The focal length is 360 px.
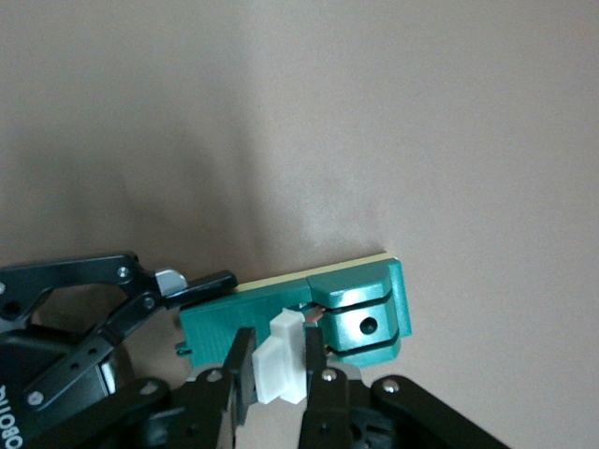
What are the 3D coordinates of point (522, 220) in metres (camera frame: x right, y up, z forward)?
(0.140, 0.004, 0.227)

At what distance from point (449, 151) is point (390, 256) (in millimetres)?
74

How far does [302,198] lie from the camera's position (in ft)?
0.69

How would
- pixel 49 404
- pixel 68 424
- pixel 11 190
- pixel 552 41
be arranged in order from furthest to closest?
1. pixel 552 41
2. pixel 11 190
3. pixel 49 404
4. pixel 68 424

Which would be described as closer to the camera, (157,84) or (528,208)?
(157,84)

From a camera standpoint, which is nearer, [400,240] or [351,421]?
[351,421]

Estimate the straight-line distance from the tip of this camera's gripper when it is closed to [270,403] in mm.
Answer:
72

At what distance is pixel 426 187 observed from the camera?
219 mm

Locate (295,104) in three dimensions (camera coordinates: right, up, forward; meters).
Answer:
(-0.004, 0.070, 0.207)

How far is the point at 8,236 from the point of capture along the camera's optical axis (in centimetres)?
19.5

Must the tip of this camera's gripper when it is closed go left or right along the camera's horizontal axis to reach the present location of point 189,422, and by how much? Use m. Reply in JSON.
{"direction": "left", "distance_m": 0.017}

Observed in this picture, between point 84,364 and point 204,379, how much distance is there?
76 mm

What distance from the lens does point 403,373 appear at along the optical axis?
22.6 centimetres

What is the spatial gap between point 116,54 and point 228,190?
94mm

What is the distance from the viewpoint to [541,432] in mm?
239

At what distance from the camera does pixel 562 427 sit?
0.790 feet

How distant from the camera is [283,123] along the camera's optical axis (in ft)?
0.68

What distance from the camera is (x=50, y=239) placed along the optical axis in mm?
197

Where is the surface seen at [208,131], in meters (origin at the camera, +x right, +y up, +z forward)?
(-0.052, 0.053, 0.202)

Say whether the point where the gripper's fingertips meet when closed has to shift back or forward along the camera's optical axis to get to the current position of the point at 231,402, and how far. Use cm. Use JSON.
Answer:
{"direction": "back", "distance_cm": 5.3}

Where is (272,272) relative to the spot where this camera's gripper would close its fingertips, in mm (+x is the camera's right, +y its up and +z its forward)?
(-6, 32, 48)

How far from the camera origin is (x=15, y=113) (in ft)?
0.63

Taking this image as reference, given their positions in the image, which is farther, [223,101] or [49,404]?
[223,101]

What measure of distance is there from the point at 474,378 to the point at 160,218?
21.8 centimetres

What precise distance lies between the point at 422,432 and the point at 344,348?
0.08 meters

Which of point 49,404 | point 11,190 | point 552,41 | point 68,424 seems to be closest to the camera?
point 68,424

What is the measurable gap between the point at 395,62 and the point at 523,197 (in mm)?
117
